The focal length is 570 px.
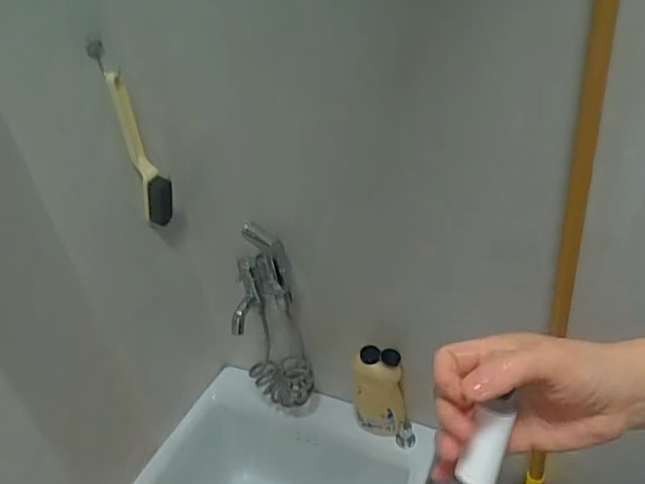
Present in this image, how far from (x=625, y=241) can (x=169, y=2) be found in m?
0.546

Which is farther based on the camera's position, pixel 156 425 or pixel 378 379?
pixel 156 425

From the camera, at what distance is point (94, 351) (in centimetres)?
101.1

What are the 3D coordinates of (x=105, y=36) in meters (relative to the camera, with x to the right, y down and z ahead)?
(-0.264, -0.251, 0.709)

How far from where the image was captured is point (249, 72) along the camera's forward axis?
51.7cm

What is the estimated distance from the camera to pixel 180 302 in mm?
965

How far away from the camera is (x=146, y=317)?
97.9 cm

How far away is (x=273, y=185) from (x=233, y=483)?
631 millimetres

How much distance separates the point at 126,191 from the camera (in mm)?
810

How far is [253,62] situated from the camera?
495 mm

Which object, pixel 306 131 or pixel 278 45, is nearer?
pixel 278 45

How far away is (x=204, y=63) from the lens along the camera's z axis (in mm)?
557

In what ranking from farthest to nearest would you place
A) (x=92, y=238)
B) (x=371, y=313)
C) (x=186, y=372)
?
(x=186, y=372), (x=371, y=313), (x=92, y=238)

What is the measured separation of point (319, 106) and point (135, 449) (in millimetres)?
872

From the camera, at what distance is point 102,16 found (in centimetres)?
68.4

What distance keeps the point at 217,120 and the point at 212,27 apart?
8.78 inches

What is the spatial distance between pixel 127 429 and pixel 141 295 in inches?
12.61

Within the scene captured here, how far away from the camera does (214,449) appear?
104.8 centimetres

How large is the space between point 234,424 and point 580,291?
0.650 metres

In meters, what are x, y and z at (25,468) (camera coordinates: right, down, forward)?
(-0.544, 0.416, 1.076)

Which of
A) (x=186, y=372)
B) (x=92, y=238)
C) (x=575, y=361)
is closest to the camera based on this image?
(x=575, y=361)

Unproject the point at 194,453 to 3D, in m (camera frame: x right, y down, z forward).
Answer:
(-0.230, 0.383, 1.043)

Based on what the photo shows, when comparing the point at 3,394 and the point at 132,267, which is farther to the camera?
the point at 3,394
